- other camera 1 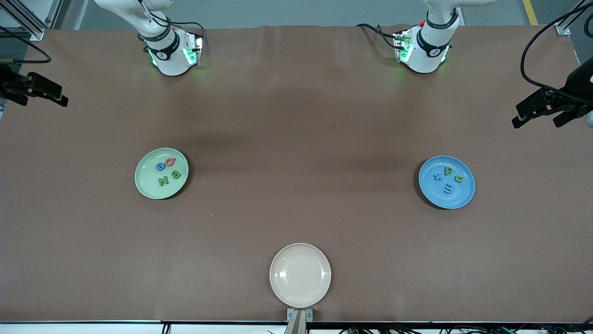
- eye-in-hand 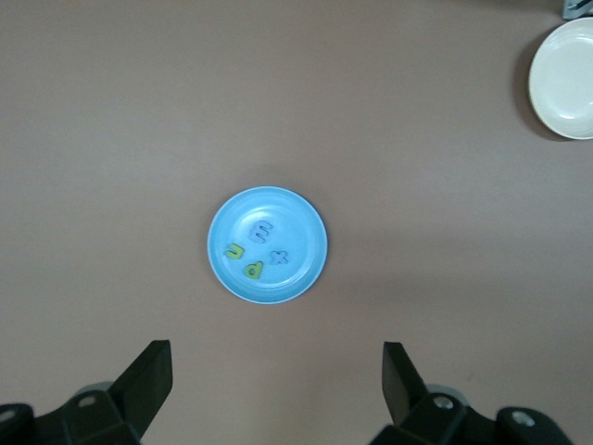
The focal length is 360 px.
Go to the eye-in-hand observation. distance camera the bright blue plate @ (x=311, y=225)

61.4cm.

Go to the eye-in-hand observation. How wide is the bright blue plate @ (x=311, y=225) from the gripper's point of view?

20.1cm.

